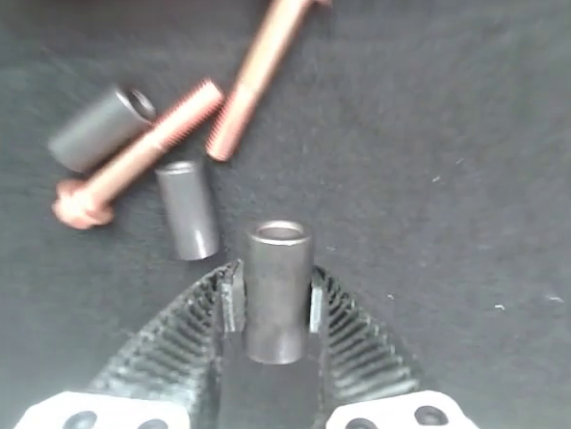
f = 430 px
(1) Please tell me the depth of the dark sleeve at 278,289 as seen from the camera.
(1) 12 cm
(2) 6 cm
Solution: (1) 12 cm
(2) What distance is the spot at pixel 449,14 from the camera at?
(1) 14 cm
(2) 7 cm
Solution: (1) 14 cm
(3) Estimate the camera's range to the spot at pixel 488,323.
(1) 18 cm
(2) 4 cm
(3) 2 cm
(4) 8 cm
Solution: (1) 18 cm
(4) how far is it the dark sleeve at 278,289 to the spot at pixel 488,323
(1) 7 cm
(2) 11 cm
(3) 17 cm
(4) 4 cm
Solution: (2) 11 cm
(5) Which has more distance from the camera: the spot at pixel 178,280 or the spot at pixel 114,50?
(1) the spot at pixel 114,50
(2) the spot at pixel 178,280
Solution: (2) the spot at pixel 178,280
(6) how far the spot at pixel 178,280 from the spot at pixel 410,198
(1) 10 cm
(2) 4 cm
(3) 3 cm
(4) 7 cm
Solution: (1) 10 cm
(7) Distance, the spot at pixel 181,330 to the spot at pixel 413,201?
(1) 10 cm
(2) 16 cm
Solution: (1) 10 cm
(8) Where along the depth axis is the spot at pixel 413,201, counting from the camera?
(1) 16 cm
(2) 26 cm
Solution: (1) 16 cm
